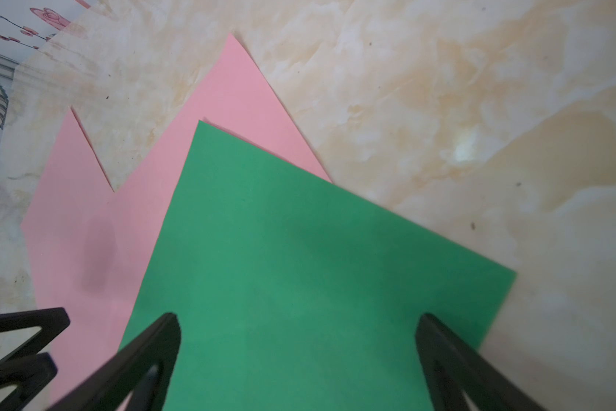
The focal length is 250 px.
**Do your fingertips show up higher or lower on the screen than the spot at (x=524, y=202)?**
Lower.

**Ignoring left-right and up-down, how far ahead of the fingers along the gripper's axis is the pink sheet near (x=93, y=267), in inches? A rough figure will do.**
About 5 inches.

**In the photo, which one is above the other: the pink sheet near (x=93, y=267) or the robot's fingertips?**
The pink sheet near (x=93, y=267).

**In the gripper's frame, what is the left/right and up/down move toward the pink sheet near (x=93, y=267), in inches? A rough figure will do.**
Left 8 inches, down 3 inches.

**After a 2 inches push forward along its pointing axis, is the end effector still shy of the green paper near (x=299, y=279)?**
No.

